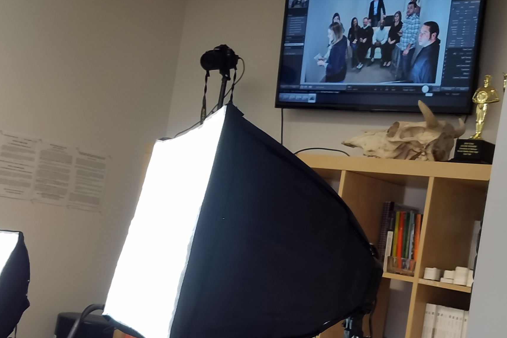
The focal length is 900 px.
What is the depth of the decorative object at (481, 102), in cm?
295.2
